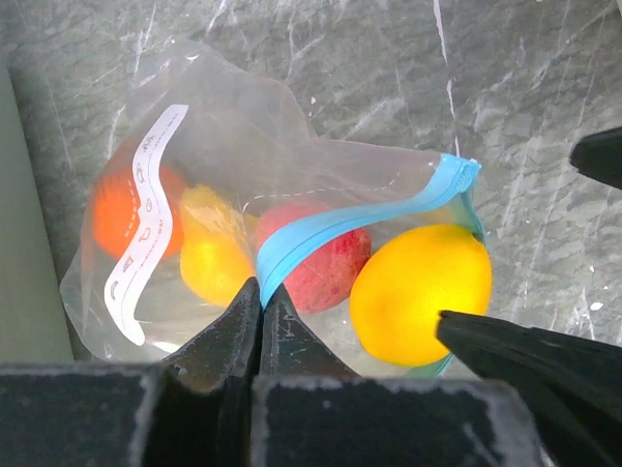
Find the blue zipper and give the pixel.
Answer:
(347, 216)

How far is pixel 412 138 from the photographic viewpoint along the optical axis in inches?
13.42

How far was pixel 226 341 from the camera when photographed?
9.1 centimetres

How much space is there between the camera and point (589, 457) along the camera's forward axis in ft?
0.33

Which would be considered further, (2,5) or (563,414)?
(2,5)

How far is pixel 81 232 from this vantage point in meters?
0.36

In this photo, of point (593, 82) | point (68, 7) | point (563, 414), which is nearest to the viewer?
point (563, 414)

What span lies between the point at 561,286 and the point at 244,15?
31.7cm

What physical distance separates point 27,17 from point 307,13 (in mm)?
234

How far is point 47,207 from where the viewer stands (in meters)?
0.37

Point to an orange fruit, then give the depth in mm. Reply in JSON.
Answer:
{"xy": [121, 206], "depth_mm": 286}

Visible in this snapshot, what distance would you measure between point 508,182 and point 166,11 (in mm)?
295

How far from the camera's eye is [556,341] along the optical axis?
0.10 metres

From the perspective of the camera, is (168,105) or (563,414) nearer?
(563,414)

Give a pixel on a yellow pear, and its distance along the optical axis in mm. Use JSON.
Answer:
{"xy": [211, 259], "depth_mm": 292}

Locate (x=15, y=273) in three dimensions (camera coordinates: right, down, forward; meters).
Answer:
(-0.216, 0.029, 0.312)

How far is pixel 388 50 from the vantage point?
33.5 centimetres

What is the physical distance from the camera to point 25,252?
33.2cm

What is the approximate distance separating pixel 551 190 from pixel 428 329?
0.608 feet

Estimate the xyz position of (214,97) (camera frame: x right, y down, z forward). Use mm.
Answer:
(-77, -107, 349)

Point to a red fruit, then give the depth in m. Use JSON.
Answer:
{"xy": [319, 273], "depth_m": 0.256}

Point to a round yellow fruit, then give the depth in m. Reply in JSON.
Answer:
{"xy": [421, 293], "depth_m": 0.217}
